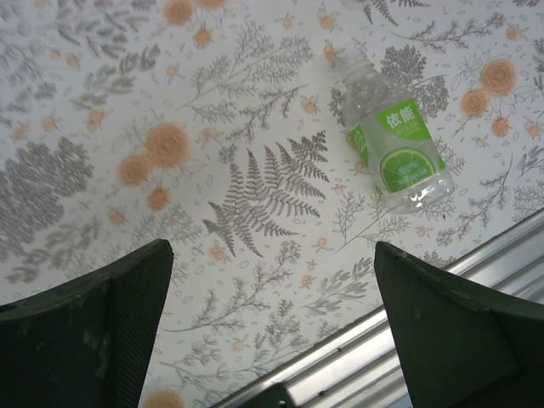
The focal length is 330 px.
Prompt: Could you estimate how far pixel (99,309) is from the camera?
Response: 9.1 centimetres

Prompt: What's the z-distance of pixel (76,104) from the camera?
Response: 33.8 centimetres

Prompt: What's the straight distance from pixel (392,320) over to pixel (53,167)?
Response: 34.7 centimetres

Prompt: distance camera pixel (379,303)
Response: 34.8 centimetres

